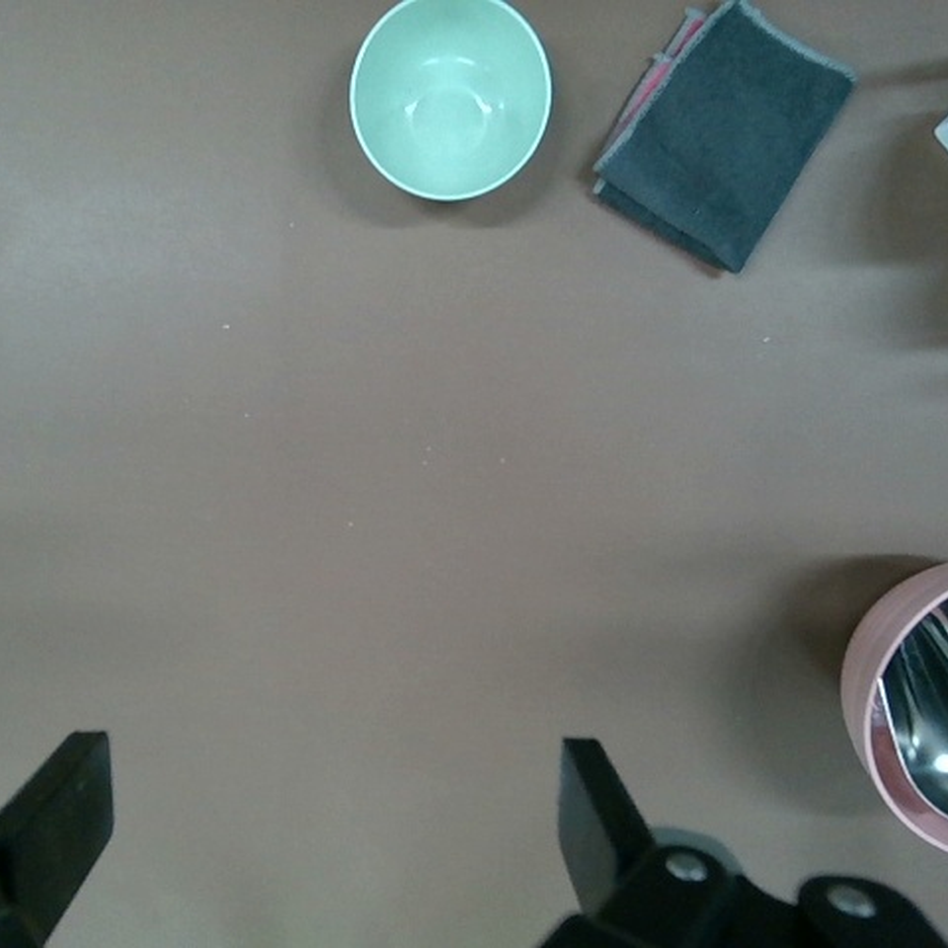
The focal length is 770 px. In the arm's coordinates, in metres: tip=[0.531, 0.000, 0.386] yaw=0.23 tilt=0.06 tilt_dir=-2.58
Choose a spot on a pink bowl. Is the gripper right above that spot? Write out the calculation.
Pink bowl: pixel (893, 617)
Spot straight below the gripper: (404, 487)
Gap right in the picture ≈ 0.306 m
Gap up in the picture ≈ -0.073 m
Picture right, in the arm's axes = (cos(yaw), sin(yaw)) = (cos(0.23), sin(0.23)) = (0.974, 0.228)
Picture up, in the arm's axes = (-sin(yaw), cos(yaw)) = (-0.228, 0.974)
Move = gap right * picture right + gap up * picture up = 0.306 * (0.974, 0.228) + (-0.073) * (-0.228, 0.974) = (0.315, -0.001) m
Target = tip + move = (0.531, 0.000) + (0.315, -0.001) = (0.846, -0.001) m
Distance to move = sqrt(0.315^2 + (-0.001)^2) = 0.315 m
Lined up (within 0.02 m)? 0.315 >= 0.02, so no
